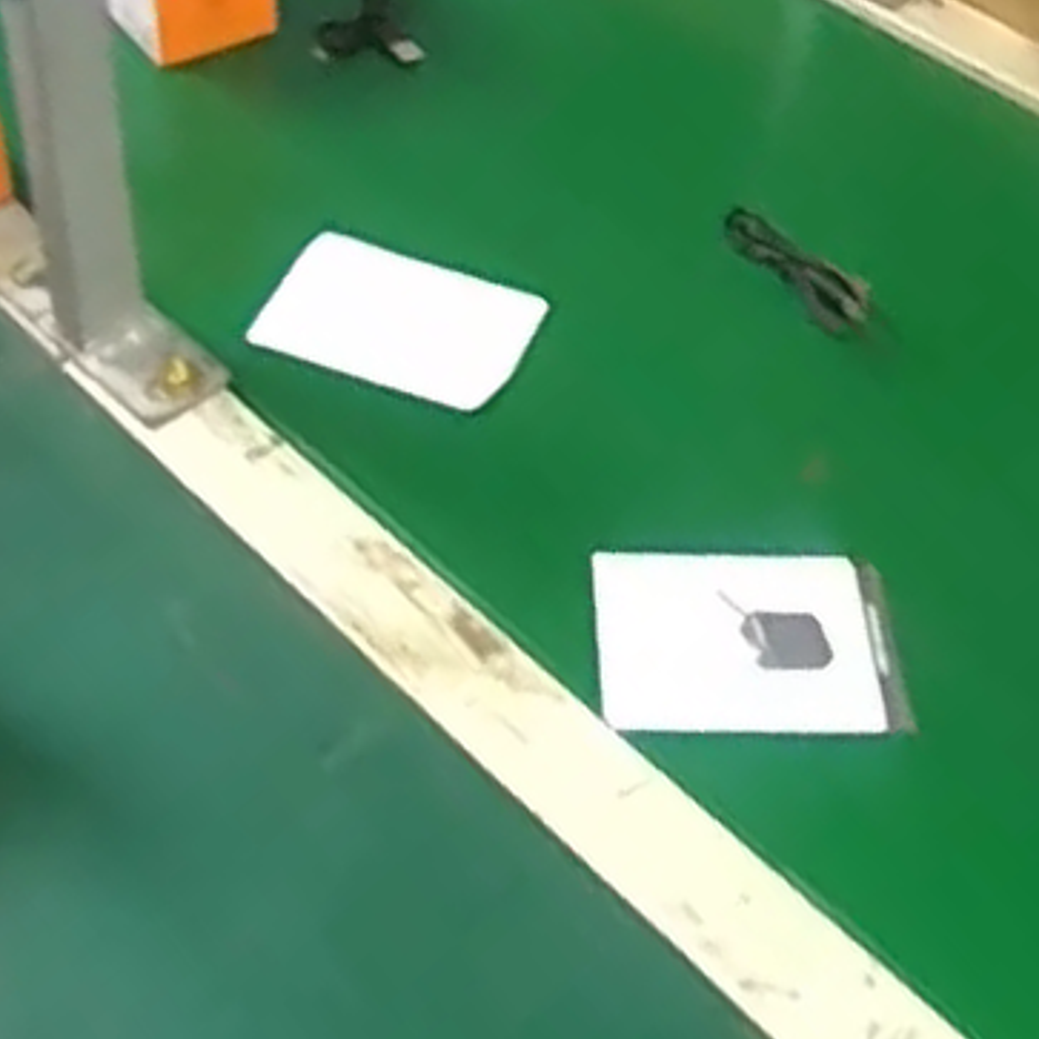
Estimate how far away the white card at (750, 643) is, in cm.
59.9
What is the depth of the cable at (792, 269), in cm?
73.3
